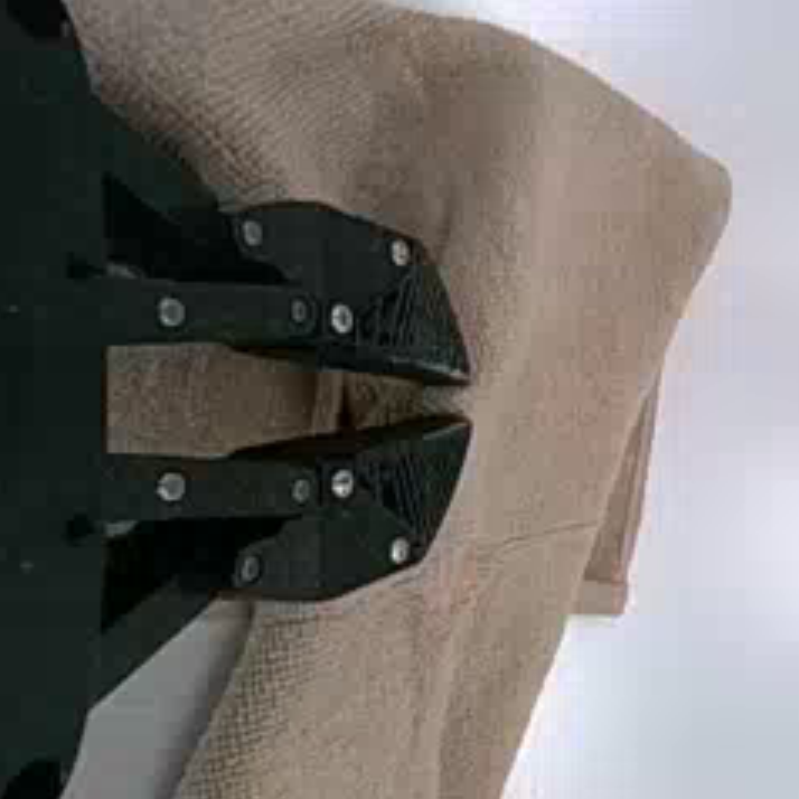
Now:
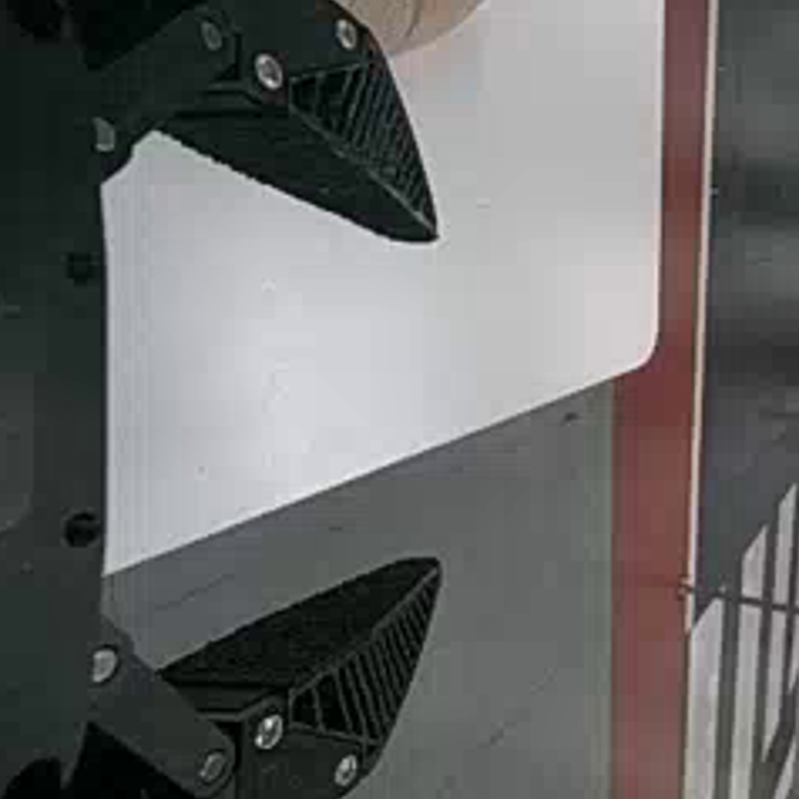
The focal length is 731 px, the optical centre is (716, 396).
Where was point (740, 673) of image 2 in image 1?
out of view
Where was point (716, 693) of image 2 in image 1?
out of view
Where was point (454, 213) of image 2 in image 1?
out of view
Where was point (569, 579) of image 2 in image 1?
out of view
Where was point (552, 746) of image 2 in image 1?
out of view
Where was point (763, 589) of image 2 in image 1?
out of view
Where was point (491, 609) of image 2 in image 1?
out of view
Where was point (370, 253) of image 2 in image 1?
out of view
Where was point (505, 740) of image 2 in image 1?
out of view
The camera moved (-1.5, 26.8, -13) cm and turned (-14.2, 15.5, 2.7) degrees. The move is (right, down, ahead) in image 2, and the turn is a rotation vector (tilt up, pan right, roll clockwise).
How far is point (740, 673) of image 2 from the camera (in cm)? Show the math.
In image 1: out of view, so can't triangulate
Estimated depth ≈ 471.6 cm
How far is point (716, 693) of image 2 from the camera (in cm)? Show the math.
In image 1: out of view, so can't triangulate
Estimated depth ≈ 427.9 cm
